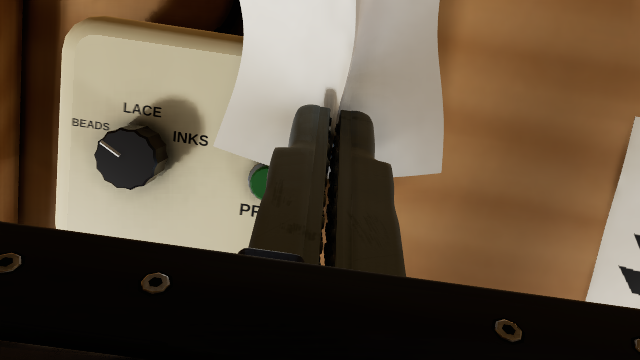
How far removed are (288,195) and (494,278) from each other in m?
0.28

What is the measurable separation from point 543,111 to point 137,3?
0.27 metres

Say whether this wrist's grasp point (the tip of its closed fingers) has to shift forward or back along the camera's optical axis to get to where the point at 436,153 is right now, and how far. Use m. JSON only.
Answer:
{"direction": "forward", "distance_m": 0.029}

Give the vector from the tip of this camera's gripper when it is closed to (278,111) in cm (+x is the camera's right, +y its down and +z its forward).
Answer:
(-1.8, -1.0, 1.6)

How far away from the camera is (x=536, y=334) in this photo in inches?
2.85

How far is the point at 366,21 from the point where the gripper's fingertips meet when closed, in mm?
37

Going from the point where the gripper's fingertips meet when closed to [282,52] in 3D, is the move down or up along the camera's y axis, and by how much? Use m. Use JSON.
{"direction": "up", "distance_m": 0.030}

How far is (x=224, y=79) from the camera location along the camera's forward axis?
250 mm

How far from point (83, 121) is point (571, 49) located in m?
0.29

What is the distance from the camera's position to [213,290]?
0.233 feet

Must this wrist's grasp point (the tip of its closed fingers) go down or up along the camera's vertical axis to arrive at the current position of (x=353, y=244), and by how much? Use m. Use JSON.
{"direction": "down", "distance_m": 0.027}

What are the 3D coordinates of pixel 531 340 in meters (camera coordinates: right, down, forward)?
(0.030, 0.023, 0.071)

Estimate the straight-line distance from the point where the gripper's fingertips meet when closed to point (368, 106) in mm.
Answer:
17

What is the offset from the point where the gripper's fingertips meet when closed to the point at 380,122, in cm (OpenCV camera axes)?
(1.7, -0.5, 1.0)

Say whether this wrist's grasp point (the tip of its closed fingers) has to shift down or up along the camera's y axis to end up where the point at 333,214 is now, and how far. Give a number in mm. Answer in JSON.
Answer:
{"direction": "down", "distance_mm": 22}

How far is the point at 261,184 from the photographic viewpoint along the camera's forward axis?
9.95 inches

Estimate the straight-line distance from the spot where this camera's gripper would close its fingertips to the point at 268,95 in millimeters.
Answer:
34

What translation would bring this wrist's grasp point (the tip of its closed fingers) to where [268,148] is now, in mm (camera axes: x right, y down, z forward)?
(-22, 3, 14)

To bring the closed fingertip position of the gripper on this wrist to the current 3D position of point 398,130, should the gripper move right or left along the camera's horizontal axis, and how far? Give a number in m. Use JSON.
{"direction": "right", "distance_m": 0.024}

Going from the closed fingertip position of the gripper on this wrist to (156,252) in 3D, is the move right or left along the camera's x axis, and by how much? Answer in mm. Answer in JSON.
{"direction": "left", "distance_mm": 28}
